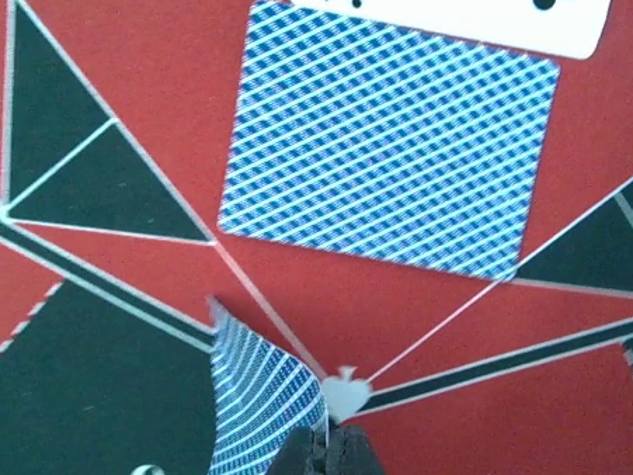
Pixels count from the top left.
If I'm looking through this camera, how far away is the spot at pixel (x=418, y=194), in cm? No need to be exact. The spot at pixel (x=418, y=194) sits about 15 cm away.
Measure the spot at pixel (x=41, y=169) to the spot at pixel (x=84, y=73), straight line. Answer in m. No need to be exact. Looks like 0.03 m.
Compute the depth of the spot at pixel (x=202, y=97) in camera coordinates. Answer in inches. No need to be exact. Somewhere near 6 in.
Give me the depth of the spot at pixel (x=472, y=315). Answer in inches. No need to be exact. About 6 in from the camera.
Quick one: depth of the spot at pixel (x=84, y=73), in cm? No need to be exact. Depth: 15 cm.
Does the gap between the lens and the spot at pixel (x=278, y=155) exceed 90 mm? yes
